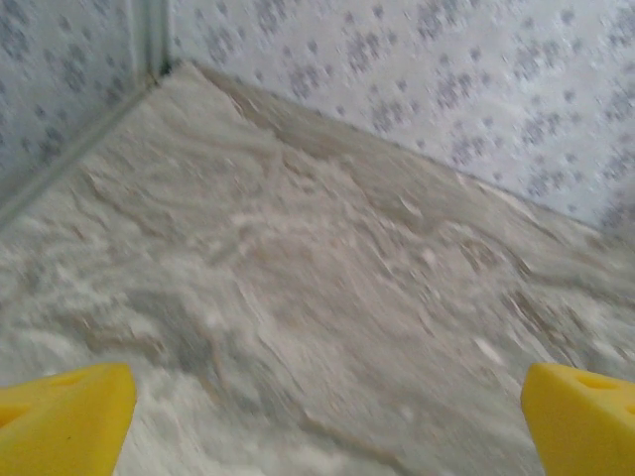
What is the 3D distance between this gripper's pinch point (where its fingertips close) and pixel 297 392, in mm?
230

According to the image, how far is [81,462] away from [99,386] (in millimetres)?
14

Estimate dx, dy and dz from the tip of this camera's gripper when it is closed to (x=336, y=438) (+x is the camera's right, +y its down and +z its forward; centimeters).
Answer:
(1.0, 11.6, 20.0)

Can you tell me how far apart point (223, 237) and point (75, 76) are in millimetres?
237

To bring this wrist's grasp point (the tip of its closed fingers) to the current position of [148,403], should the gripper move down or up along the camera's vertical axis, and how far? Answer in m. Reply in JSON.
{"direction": "down", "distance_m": 0.081}

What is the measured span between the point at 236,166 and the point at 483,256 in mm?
301

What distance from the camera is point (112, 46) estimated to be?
439 millimetres

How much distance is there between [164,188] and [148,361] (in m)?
0.17

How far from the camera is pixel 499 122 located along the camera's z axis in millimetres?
474

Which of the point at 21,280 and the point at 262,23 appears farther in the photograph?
the point at 262,23

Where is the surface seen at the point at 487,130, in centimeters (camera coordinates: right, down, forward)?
(20.7, -13.6, 48.6)

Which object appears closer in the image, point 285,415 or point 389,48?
point 285,415

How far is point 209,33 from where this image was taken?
1.586 feet

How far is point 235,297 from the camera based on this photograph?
33.7cm

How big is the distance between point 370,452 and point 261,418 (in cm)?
8.7

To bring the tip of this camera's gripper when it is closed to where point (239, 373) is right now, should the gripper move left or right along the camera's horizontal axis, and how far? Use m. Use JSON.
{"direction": "left", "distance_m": 0.065}

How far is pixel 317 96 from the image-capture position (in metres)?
0.51

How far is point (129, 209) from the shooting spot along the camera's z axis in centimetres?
35.8

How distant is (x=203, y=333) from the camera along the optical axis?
1.022ft

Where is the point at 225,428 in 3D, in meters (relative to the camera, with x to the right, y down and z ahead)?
(-0.069, 0.136, 0.276)

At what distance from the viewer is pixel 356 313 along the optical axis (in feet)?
1.19

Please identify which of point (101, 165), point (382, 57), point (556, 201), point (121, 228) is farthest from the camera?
point (556, 201)

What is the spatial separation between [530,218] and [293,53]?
1.236ft

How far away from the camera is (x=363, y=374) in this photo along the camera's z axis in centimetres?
32.9

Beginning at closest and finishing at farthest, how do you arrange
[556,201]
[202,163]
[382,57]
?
[202,163] → [382,57] → [556,201]

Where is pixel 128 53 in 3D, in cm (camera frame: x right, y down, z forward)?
(-23.6, -22.6, 46.9)

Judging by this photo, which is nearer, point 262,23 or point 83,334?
point 83,334
